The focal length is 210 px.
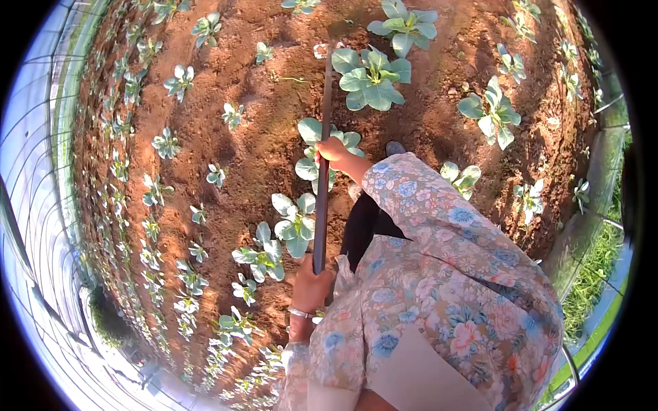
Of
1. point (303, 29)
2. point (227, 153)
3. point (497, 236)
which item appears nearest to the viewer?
point (497, 236)

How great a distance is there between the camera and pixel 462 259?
0.183m

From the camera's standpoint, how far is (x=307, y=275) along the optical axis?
357mm

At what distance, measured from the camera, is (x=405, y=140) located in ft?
3.602

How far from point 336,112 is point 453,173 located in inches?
27.26

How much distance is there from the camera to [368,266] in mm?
417

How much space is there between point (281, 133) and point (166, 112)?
1.101m

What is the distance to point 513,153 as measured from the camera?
86.3 centimetres

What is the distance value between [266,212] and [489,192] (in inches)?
59.16

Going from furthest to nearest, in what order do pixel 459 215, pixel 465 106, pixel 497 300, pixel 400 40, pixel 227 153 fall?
pixel 227 153 > pixel 465 106 > pixel 400 40 > pixel 459 215 > pixel 497 300

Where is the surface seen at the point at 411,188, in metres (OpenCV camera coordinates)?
(0.147, -0.012, 0.305)

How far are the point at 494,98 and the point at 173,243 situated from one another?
270.0 cm

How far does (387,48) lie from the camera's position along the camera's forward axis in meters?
0.894

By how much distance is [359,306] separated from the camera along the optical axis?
0.847 feet

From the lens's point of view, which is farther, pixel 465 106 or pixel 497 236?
pixel 465 106

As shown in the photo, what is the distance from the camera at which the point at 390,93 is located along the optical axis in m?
0.812

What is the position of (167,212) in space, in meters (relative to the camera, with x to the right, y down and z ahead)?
(-1.364, 0.149, 1.564)

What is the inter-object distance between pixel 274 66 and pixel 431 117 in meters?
0.946

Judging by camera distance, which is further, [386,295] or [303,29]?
[303,29]

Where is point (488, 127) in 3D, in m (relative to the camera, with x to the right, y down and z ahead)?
(0.844, -0.333, 0.734)

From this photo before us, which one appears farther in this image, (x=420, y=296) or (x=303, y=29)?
(x=303, y=29)

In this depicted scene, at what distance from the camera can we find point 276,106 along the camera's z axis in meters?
1.158

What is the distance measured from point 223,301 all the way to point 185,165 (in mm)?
1350
